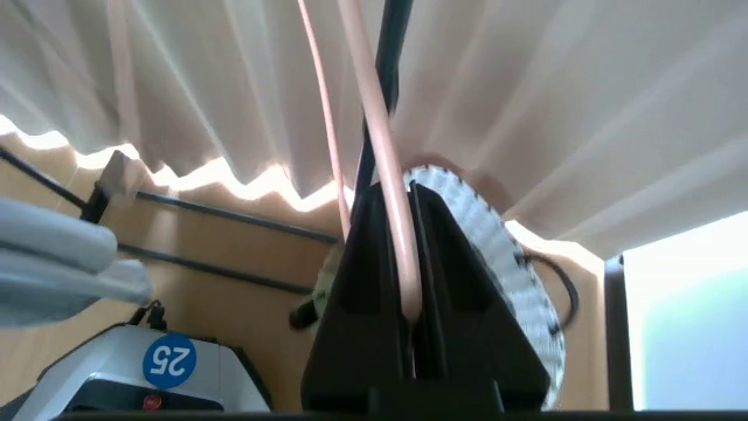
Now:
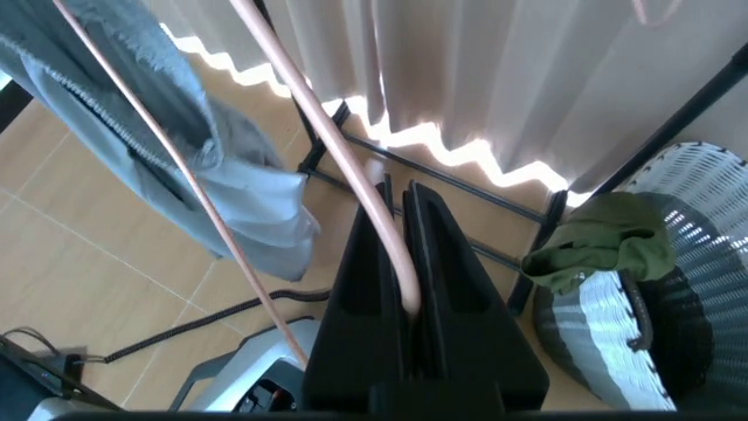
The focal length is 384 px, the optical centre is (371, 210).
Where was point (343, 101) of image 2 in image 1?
[115, 150]
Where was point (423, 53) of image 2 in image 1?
[169, 98]
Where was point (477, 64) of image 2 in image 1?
[228, 107]
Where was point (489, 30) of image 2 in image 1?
[221, 76]
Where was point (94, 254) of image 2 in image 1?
out of view
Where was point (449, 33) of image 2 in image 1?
[185, 78]
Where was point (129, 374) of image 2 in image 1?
out of view
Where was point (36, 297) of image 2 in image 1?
out of view
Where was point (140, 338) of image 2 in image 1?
out of view
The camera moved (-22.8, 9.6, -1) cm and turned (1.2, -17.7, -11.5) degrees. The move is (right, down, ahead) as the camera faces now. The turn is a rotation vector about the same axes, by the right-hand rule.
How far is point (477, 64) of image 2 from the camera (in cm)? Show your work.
In image 1: (228, 107)
Lens distortion: small
Corrected for the turn = (228, 107) rotated by (-1.2, 17.7, 11.5) degrees = (373, 108)
Disparity in x = 373 - 477 = -104 px
Pixels from centre = 373 - 371 = 2 px
Depth = (focal length * move right - pixels from centre * move ahead) / disparity = (384 * (-22.8) - 2 * (-1)) / (-104) = (-8755.2 - (-2)) / (-104) = -8753.2 / (-104) = 84.2 cm
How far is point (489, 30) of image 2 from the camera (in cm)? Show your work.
In image 1: (221, 76)
Lens distortion: small
Corrected for the turn = (221, 76) rotated by (-1.2, 17.7, 11.5) degrees = (373, 78)
Disparity in x = 373 - 489 = -116 px
Pixels from centre = 373 - 371 = 2 px
Depth = (focal length * move right - pixels from centre * move ahead) / disparity = (384 * (-22.8) - 2 * (-1)) / (-116) = (-8755.2 - (-2)) / (-116) = -8753.2 / (-116) = 75.5 cm
